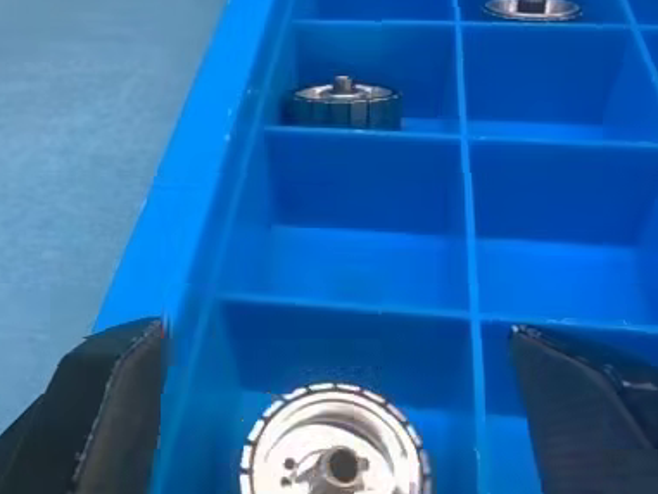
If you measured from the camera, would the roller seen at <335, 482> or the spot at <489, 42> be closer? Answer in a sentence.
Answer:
Of the roller seen at <335, 482> and the spot at <489, 42>, the one in front from the camera's view is the roller seen at <335, 482>.
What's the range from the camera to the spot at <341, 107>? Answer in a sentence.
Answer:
Measured from the camera, the spot at <341, 107> is 19.8 centimeters away.
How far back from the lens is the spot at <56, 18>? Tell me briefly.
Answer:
The depth of the spot at <56, 18> is 29.4 centimeters.
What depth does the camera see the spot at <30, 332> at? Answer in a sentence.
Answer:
From the lens, the spot at <30, 332> is about 17.6 centimeters away.
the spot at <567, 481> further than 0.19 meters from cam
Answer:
no
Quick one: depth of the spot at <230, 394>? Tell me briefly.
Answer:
The depth of the spot at <230, 394> is 14.8 centimeters.
